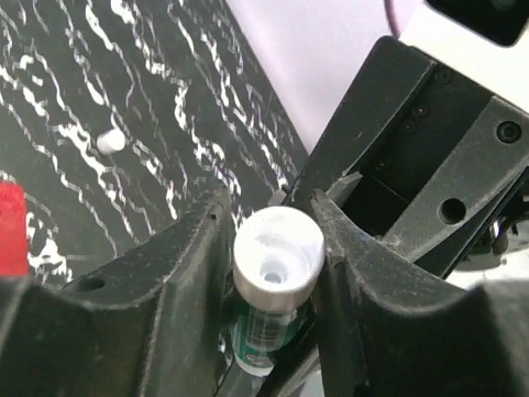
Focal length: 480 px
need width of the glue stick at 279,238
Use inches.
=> I'd say 0.6 inches.
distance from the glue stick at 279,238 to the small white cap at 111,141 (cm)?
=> Roughly 42.6 centimetres in a straight line.
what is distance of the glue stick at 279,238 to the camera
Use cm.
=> About 10.4 centimetres.
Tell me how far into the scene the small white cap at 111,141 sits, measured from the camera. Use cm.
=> It's about 49.5 centimetres away.
